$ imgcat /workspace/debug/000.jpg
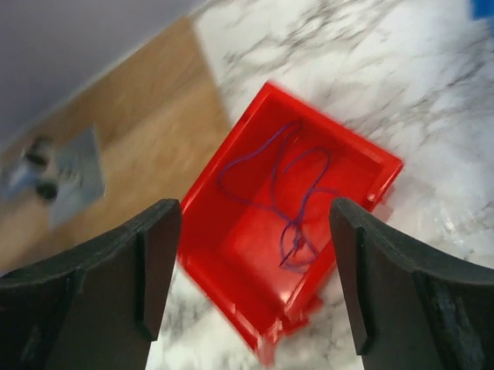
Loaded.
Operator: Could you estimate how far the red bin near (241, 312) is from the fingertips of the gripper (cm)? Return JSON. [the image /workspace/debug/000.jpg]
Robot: {"value_cm": 15}
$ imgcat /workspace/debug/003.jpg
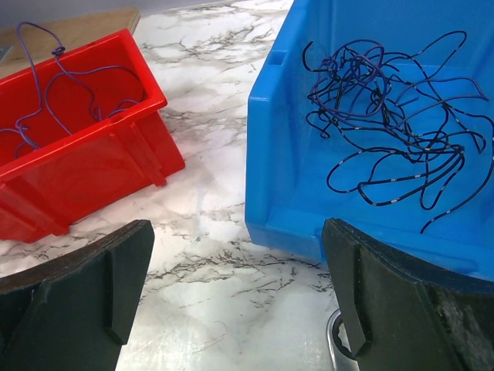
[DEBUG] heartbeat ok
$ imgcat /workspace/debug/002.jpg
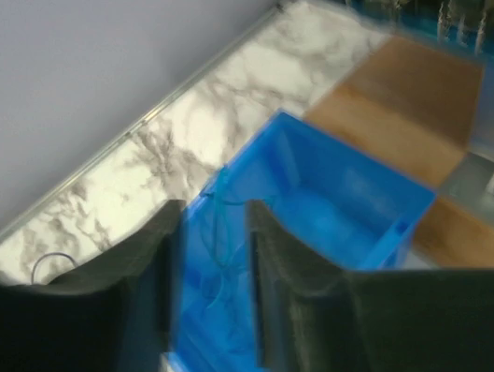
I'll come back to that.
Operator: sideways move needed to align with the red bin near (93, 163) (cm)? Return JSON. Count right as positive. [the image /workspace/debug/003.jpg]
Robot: {"right_cm": -10}
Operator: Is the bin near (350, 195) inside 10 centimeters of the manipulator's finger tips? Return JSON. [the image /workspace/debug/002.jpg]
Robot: {"value": false}
